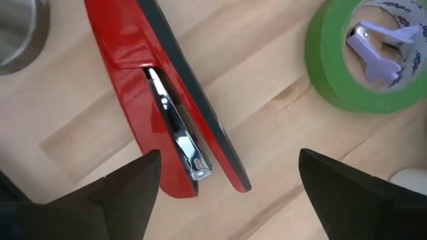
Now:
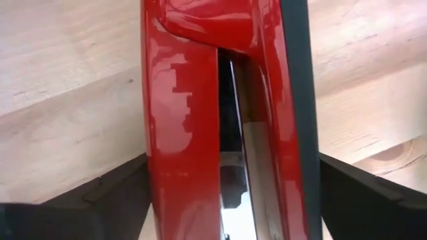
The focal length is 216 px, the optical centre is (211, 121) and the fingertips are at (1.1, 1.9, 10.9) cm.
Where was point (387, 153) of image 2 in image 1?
[283, 94]
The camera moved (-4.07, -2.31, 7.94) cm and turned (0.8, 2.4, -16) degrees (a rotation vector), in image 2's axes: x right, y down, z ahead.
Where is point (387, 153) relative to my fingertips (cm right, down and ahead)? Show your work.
In image 1: (283, 94)
Lens distortion: small
With the camera's turn undone = (283, 94) rotated by (-0.8, -2.4, 16) degrees = (277, 117)
Disparity in x = 277 - 387 = -110 px
Pixels from centre = 277 - 211 = 66 px
Depth = (focal length * move right - pixels from centre * move ahead) / disparity = (216 * (-4.07) - 66 * 7.94) / (-110) = (-879.12 - 524.04) / (-110) = -1403.16 / (-110) = 12.8 cm
Right of the camera: about 10.6 cm
Down from the camera: about 1.9 cm
Offset = (right, down, depth) - fingertips = (10.6, 1.9, 12.8) - (1.1, 1.9, 10.9) = (9.5, 0.0, 1.9) cm
Would the fingertips close on that exact spot? no
